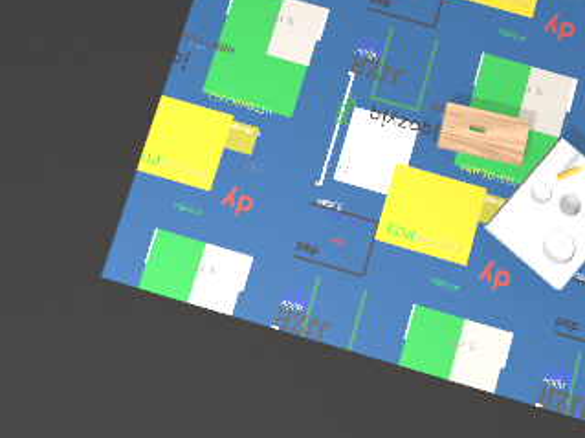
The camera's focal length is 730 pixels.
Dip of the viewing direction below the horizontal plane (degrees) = 84 degrees
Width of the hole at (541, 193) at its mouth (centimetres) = 2 cm
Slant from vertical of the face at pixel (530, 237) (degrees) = 90 degrees
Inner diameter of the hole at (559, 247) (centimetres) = 3 cm
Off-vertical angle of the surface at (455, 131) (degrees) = 90 degrees
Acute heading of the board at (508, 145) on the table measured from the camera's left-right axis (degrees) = 14 degrees
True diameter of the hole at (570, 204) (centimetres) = 2 cm
